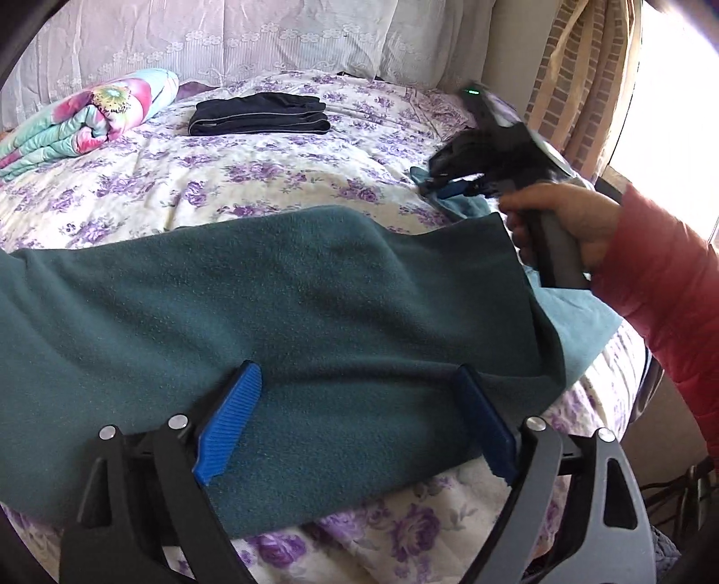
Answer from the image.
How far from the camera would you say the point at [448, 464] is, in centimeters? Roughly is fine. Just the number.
9
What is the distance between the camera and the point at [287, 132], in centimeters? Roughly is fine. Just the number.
40
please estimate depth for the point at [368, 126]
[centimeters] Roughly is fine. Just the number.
57
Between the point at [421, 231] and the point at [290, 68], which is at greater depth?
point at [290, 68]
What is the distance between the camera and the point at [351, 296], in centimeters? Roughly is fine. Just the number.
13
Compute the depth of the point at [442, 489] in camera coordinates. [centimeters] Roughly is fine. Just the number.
8
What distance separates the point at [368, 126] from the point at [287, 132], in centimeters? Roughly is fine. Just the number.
25
